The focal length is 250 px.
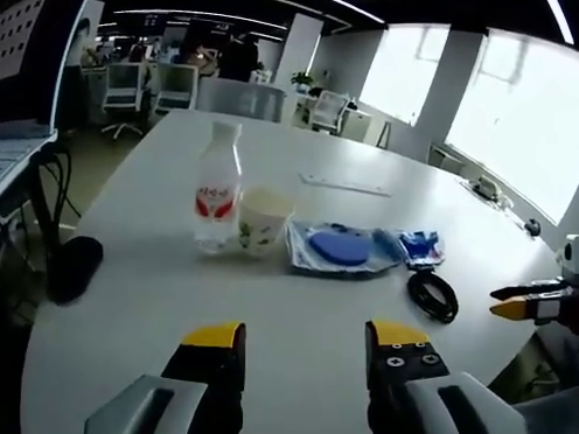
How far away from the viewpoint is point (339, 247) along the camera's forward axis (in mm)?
391

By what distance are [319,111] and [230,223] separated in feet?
10.86

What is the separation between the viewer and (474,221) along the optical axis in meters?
0.78

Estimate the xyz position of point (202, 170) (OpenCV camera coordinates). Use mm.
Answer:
(-98, -52, 263)

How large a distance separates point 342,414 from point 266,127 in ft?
3.24

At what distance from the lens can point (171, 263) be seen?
28.9 centimetres

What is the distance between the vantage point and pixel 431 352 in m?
0.07

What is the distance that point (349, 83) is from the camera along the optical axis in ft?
14.80

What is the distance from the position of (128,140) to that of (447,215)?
3010mm

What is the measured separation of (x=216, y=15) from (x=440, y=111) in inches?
207.84

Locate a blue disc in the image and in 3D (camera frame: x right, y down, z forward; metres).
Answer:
(334, 249), at (0.071, 0.051, 0.386)

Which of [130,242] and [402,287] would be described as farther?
[402,287]

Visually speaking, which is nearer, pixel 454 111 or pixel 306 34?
pixel 454 111

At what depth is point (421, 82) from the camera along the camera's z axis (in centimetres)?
286.2

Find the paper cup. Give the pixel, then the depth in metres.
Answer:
(264, 222), 0.301 metres

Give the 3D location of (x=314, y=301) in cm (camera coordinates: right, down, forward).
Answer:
(3.1, 10.8, 30.2)

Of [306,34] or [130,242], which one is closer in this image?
[130,242]

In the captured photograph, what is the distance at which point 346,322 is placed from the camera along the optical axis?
284mm

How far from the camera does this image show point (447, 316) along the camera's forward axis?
1.026 feet
